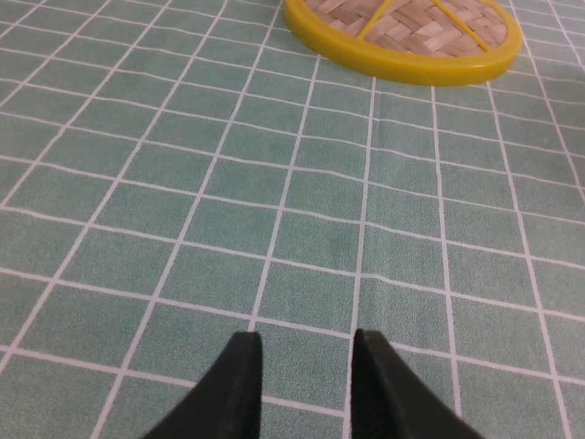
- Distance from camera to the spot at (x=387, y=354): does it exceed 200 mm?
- No.
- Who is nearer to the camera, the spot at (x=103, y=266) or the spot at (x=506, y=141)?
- Looks like the spot at (x=103, y=266).
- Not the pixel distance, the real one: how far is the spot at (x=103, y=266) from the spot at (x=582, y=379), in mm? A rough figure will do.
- Around 243 mm.
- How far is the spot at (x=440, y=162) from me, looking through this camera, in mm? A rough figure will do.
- Its depth is about 385 mm.
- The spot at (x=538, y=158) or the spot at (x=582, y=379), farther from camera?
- Looks like the spot at (x=538, y=158).
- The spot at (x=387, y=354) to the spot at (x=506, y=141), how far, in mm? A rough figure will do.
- Estimated: 354 mm.
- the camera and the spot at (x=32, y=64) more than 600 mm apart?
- No.
